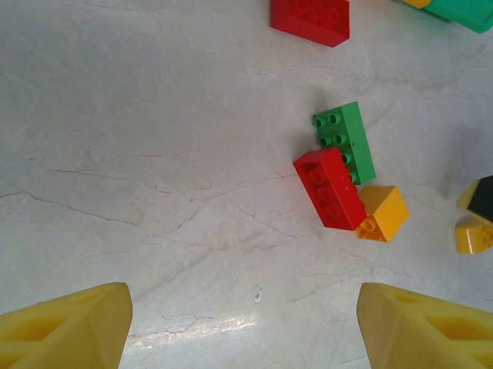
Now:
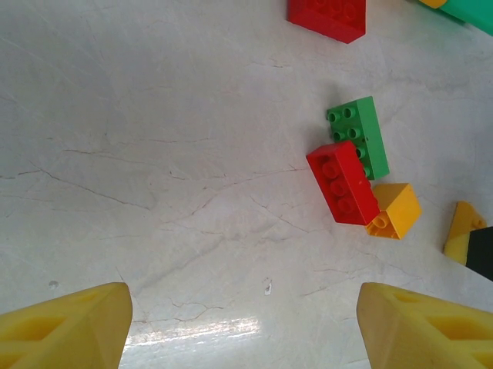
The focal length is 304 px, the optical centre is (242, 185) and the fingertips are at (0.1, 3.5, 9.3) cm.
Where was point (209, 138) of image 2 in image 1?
[193, 150]
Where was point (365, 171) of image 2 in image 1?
[351, 176]
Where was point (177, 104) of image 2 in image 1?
[160, 117]
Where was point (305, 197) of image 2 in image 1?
[292, 203]
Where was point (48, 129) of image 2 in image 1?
[28, 150]
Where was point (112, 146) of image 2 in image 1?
[95, 163]
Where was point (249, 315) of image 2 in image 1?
[240, 324]
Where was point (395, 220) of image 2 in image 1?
[382, 223]
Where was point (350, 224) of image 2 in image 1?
[338, 228]
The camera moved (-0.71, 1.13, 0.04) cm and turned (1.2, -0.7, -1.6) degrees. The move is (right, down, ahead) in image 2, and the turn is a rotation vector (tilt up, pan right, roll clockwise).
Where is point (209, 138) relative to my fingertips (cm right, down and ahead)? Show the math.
In image 1: (193, 150)
Lens distortion: small
Corrected for the turn = (193, 150) rotated by (-1.2, 0.7, 1.6) degrees = (198, 155)
Shift in y = 155 - 138 = 17 px
Pixels from centre = 155 - 185 = -30 px
Depth = (focal length · move down - pixels from centre · move ahead) / shift = (304 · 1.13 - (-30) · 0.04) / 17 = (343.52 - (-1.2)) / 17 = 344.72 / 17 = 20.3 cm
Right of the camera = (x - centre x) · depth / focal length = (209 - 242) · 20.3 / 304 = -2.2 cm
Down from the camera = (y - centre y) · depth / focal length = (138 - 185) · 20.3 / 304 = -3.1 cm
Offset = (right, down, depth) - fingertips = (-2.2, -3.1, 20.3) - (0.1, 3.5, 9.3) = (-2.3, -6.6, 11.0) cm
Would closing now pinch that exact spot? no
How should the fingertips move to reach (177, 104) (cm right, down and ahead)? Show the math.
In image 1: (160, 117)
Lens distortion: small
Corrected for the turn = (160, 117) rotated by (-1.2, 0.7, 1.6) degrees = (166, 122)
Shift in y = 122 - 104 = 18 px
Pixels from centre = 122 - 185 = -63 px
Depth = (focal length · move down - pixels from centre · move ahead) / shift = (304 · 1.13 - (-63) · 0.04) / 18 = (343.52 - (-2.52)) / 18 = 346.04 / 18 = 19.2 cm
Right of the camera = (x - centre x) · depth / focal length = (177 - 242) · 19.2 / 304 = -4.1 cm
Down from the camera = (y - centre y) · depth / focal length = (104 - 185) · 19.2 / 304 = -5.1 cm
Offset = (right, down, depth) - fingertips = (-4.1, -5.1, 19.2) - (0.1, 3.5, 9.3) = (-4.2, -8.6, 9.9) cm
Would closing now pinch that exact spot? no
